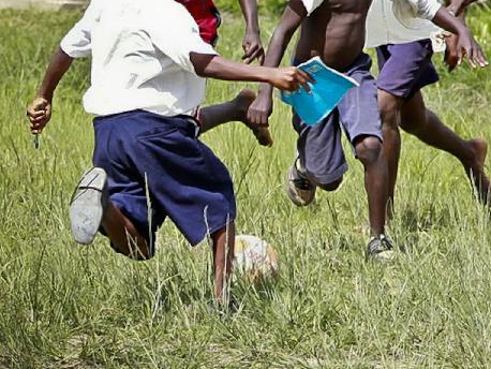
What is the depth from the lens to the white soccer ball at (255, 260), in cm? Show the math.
Opposite edges: (255, 236), (255, 281)
Physical size across the line of sight ≈ 16.9 cm
Apparent size = 281 - 236 = 45 px
Focal length ≈ 2930 px
Distance from the camera = focal length * physical size / apparent size = 2930 * 16.9 / 45 = 1100.4 cm
